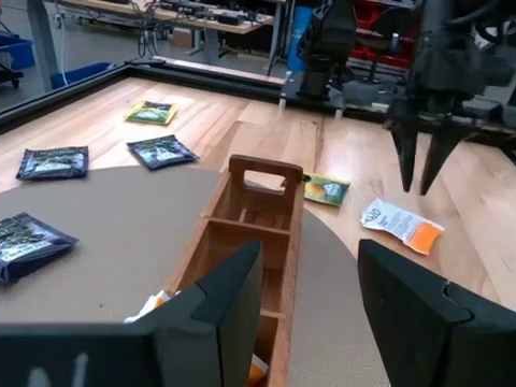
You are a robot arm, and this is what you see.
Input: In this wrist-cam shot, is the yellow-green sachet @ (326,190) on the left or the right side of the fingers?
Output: right
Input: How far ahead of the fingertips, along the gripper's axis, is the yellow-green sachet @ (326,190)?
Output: ~11.7 in
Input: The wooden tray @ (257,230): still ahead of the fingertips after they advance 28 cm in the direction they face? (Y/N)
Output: N
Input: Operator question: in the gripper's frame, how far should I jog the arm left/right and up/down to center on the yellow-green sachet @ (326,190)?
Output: right: 1.7 in, then down: 3.2 in
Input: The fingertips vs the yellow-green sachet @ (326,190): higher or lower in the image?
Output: lower
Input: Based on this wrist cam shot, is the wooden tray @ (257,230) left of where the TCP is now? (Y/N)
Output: Y
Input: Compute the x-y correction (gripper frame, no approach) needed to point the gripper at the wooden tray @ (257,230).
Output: left: 1.1 in, then down: 2.3 in
